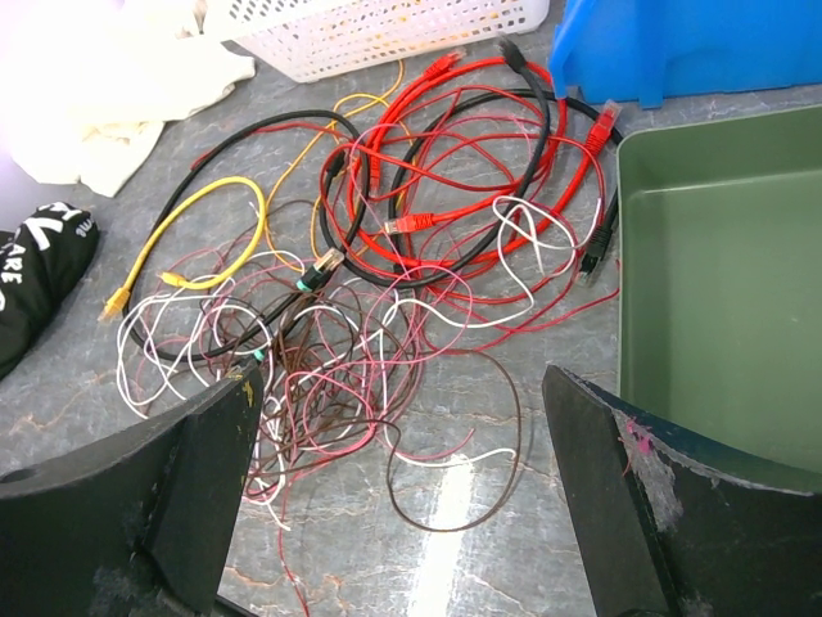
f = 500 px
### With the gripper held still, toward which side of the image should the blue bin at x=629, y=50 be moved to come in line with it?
Left

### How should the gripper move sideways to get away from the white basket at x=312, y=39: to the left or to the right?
Right

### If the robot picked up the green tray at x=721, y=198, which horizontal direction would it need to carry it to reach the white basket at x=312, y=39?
Left

